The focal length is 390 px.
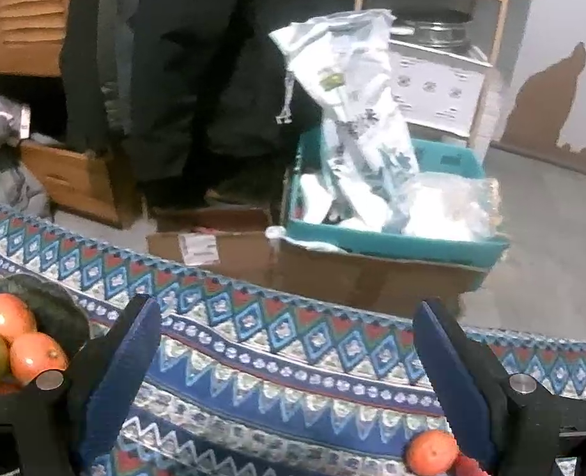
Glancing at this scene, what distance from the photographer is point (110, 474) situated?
257 millimetres

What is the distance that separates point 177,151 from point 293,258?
270 mm

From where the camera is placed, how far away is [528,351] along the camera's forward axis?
381mm

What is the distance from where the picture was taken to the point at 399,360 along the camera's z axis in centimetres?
38.3

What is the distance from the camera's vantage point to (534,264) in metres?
1.05

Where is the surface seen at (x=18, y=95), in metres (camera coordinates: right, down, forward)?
(-0.785, -0.387, 0.872)

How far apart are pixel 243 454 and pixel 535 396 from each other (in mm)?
301

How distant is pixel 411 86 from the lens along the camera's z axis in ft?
2.32

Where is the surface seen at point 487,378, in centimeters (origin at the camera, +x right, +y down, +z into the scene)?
(4.3, 3.2, 7.7)

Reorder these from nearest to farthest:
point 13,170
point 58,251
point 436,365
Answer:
point 436,365 < point 58,251 < point 13,170

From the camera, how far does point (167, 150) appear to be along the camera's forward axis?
0.63 m

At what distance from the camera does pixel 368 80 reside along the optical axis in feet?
2.00

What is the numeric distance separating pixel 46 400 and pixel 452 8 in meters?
1.09

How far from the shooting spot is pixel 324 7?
0.59 metres

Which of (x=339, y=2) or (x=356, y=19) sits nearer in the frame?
(x=356, y=19)

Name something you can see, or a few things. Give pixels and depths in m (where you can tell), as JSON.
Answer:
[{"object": "loose orange", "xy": [430, 453], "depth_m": 0.289}, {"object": "plate", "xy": [48, 298], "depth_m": 0.374}, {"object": "red apple", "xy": [471, 473]}, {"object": "teal bin", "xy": [393, 243], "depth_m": 0.560}]

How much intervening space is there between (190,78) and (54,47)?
1.280ft

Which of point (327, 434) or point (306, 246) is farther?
point (306, 246)
